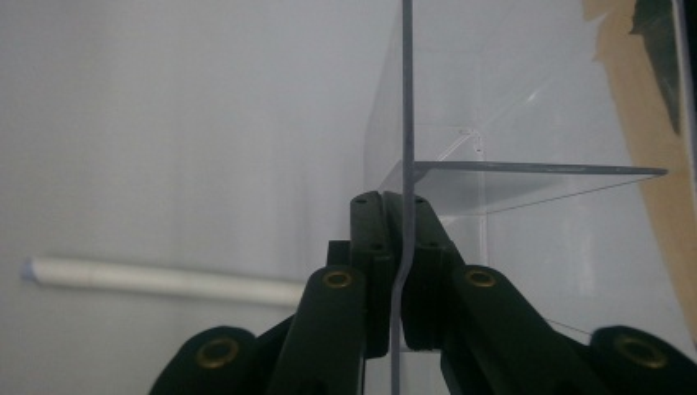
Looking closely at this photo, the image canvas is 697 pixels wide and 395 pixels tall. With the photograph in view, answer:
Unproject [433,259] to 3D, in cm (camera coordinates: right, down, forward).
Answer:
(1.8, 1.3, 7.4)

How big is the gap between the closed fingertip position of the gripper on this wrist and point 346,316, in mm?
56

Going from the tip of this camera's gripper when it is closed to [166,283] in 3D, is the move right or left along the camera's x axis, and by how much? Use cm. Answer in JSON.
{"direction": "left", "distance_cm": 9.9}

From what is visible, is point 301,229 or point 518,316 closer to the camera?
point 518,316

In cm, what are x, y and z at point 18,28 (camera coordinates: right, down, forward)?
(-18.1, -9.2, 19.6)

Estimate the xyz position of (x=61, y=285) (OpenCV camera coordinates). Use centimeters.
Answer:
(-13.7, 4.2, 17.0)

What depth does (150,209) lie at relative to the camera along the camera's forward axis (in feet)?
0.623

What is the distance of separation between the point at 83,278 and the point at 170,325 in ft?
0.149

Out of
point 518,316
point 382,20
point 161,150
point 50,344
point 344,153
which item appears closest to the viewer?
point 518,316

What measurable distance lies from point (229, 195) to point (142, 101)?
74 millimetres

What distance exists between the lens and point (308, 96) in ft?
0.770

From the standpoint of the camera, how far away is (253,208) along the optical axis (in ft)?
0.674

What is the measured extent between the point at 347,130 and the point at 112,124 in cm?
13.6

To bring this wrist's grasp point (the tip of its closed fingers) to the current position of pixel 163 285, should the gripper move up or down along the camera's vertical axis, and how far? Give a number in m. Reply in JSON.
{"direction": "down", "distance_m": 0.037}

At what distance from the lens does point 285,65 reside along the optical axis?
23.6cm

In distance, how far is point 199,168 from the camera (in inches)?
7.98

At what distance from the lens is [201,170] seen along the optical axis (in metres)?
0.203

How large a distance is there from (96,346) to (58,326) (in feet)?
0.063

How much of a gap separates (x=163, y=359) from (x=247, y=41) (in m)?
0.192

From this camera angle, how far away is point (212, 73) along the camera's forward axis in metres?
0.220

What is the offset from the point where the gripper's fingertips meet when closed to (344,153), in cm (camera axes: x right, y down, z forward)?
(-1.1, -3.4, 11.8)

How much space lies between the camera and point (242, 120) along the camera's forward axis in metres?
0.217

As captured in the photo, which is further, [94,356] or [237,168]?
[237,168]

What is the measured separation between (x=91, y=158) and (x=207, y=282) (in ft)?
0.299

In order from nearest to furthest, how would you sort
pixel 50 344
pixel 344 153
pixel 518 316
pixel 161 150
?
pixel 518 316
pixel 50 344
pixel 161 150
pixel 344 153

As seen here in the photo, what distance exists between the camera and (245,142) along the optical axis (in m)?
0.214

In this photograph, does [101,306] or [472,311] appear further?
[101,306]
